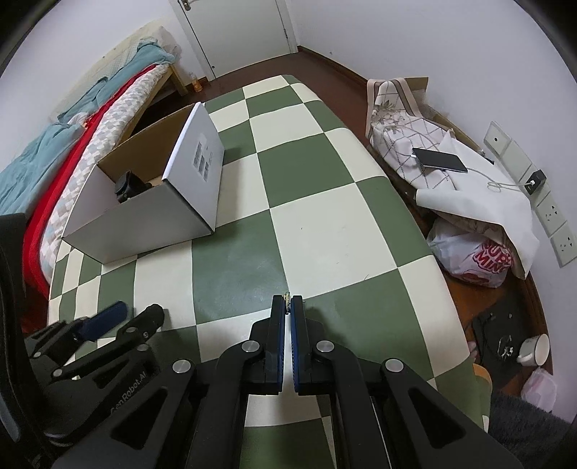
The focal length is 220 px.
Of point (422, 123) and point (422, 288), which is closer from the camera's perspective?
point (422, 288)

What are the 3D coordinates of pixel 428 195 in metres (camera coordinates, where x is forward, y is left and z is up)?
(0.416, -0.317, 0.110)

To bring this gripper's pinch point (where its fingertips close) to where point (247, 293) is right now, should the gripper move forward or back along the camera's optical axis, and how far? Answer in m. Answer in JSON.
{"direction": "forward", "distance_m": 0.024}

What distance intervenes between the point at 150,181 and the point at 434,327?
13.37 inches

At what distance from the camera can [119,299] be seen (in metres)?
0.178

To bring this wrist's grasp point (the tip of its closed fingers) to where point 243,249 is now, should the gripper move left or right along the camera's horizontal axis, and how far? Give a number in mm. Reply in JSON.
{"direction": "left", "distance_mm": 34}

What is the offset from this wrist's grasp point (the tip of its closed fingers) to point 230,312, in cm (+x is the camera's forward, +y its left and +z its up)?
(2.0, 4.1, -1.1)

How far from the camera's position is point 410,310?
12.3 centimetres

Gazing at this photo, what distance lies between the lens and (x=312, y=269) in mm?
151

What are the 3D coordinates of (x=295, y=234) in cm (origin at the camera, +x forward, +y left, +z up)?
(16.6, -0.6, 0.8)

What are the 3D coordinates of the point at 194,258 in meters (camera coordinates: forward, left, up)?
(0.177, 0.078, -0.012)

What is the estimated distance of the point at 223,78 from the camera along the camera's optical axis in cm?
160.0

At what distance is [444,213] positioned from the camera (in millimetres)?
423

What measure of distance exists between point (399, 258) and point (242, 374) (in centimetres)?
12.5

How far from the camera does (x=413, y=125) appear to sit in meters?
0.529

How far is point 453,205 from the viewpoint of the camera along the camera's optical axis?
36.9 centimetres

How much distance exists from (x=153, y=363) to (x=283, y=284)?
98 millimetres

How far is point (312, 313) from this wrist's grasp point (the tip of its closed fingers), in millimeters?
19

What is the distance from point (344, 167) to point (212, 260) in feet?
0.454

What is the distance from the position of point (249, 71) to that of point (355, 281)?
7.020 feet

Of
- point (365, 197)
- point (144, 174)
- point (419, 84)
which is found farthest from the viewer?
point (419, 84)

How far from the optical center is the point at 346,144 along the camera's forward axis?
0.653 feet

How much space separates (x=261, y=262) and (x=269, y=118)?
0.194 m

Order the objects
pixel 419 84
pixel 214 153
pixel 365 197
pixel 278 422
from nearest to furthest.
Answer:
pixel 278 422 < pixel 365 197 < pixel 214 153 < pixel 419 84

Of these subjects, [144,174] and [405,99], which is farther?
[405,99]

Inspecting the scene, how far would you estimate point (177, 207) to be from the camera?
0.146 metres

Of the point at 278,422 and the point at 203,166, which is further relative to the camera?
the point at 203,166
